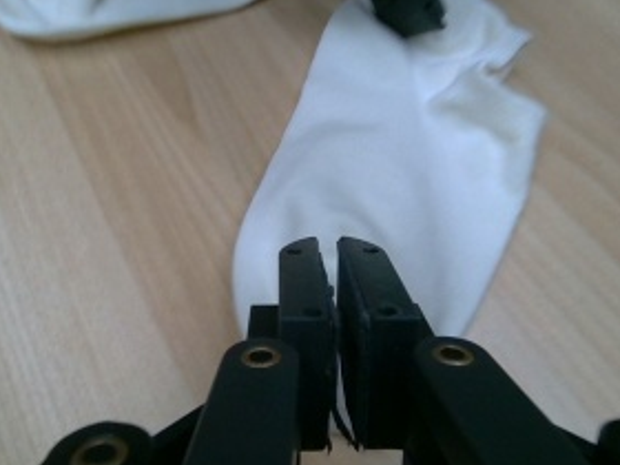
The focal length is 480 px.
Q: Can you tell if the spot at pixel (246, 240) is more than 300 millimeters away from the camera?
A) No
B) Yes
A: A) No
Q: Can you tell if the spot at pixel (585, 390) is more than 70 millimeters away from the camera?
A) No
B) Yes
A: B) Yes
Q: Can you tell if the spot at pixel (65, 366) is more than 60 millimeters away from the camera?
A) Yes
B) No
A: A) Yes
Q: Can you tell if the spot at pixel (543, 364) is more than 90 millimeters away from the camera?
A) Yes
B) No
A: A) Yes
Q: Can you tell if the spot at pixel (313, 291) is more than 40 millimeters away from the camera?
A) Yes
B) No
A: A) Yes
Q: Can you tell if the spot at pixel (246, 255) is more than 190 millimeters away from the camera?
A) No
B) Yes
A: A) No
